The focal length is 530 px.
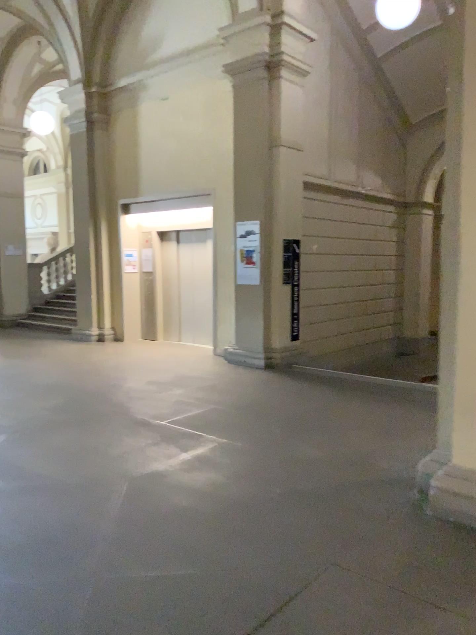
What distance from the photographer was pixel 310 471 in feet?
12.1

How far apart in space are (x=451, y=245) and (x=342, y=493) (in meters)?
1.66

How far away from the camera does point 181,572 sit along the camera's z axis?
2.50 metres

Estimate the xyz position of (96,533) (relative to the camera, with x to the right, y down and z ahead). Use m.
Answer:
(-0.77, 1.18, 2.86)

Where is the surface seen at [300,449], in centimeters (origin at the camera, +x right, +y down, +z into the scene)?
(48, 104, 414)

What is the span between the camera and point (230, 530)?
9.45ft

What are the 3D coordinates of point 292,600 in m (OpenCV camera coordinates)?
(0.23, 1.24, 2.30)

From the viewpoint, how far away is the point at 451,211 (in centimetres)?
311

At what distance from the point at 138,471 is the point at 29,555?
1127 millimetres

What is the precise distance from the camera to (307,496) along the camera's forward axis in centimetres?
330

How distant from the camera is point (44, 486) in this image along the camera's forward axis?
348 centimetres

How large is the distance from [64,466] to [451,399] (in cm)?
268

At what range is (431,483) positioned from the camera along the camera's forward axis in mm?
3102

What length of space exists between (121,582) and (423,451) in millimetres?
2582

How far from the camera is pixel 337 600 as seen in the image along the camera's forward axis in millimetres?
2287

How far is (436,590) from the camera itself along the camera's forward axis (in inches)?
92.2

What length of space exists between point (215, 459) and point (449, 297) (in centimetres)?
201
